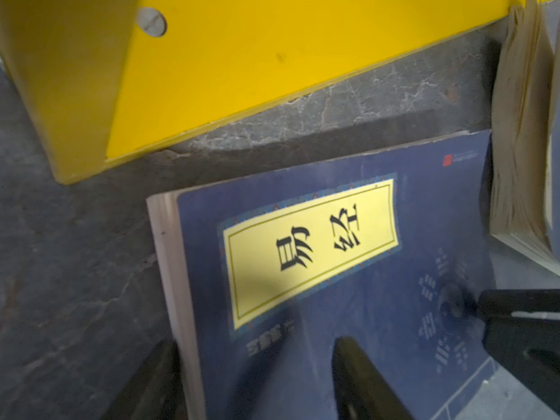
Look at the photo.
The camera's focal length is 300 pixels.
Estimate the camera's range to the yellow label at 327,274. Answer: 125 mm
Distance from camera to the surface at 446,61 minus distance to the surface at 142,315: what is it? Answer: 123 mm
Out of the surface at 309,274 and the surface at 540,69, which is closer in? Answer: the surface at 309,274
Find the distance between the surface at 185,295 and the camera. Answer: 90 mm
i need the depth for the surface at 307,345 Answer: 119 mm
